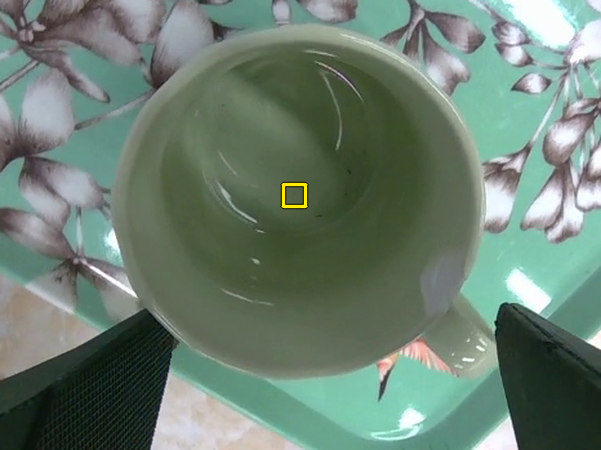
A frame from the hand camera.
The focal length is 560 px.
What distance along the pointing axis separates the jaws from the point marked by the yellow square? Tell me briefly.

5.2 centimetres forward.

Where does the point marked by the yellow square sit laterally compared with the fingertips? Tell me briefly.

That's 1.3 centimetres left.

